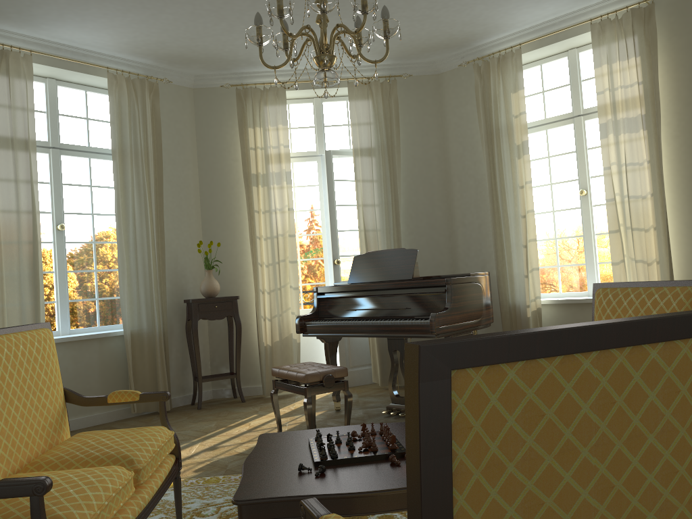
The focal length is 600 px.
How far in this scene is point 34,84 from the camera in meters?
5.82

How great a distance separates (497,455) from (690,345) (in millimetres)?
403

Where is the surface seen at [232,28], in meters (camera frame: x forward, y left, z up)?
(5.56, 1.05, 2.14)

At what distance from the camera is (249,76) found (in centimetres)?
674

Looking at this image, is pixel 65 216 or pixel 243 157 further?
pixel 243 157

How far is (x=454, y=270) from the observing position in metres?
6.80

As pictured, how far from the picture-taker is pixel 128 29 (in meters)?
5.42

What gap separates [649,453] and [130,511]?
1.84 meters

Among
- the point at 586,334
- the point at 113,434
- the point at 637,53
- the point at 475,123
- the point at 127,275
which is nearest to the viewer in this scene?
the point at 586,334

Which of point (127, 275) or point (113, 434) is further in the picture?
point (127, 275)

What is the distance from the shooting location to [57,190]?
5.87m

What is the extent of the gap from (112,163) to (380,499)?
4841mm

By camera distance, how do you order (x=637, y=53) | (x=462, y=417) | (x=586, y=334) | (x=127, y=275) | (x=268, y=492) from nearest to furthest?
1. (x=462, y=417)
2. (x=586, y=334)
3. (x=268, y=492)
4. (x=637, y=53)
5. (x=127, y=275)

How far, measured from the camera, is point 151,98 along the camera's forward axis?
622cm

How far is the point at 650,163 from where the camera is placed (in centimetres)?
522

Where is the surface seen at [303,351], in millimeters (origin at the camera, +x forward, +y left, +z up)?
(7003, 501, -1070)

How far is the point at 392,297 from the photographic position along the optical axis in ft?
16.2

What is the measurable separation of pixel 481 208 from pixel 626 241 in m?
1.58

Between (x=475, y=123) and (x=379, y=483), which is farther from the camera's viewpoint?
(x=475, y=123)

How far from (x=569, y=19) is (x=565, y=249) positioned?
2269mm

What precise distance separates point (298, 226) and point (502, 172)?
240 centimetres

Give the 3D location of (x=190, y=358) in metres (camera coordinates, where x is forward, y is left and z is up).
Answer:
(6.35, 1.65, -1.05)

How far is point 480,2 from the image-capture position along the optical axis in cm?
538
